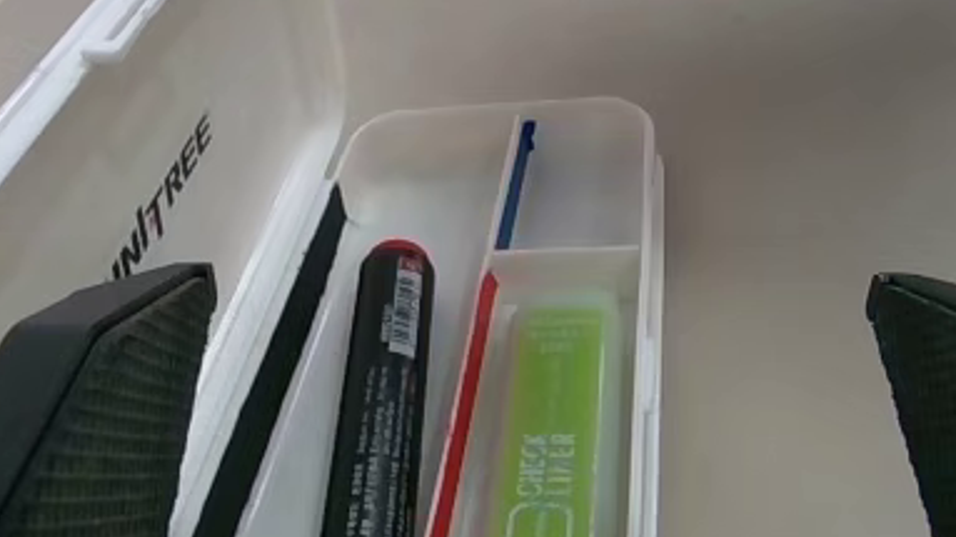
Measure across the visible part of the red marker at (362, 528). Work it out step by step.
Physical size ~ 1.7 cm
Opposite edges: (324, 522), (413, 536)
Apparent size = sqrt((413 - 324)**2 + (536 - 522)**2) = 90 px
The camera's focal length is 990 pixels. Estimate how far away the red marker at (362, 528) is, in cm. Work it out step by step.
Depth = focal length * physical size / apparent size = 990 * 1.7 / 90 = 18.7 cm
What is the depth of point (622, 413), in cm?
19.8
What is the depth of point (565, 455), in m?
0.188
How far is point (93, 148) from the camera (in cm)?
17.2
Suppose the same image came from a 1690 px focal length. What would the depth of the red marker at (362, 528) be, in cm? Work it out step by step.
Depth = focal length * physical size / apparent size = 1690 * 1.7 / 90 = 31.9 cm
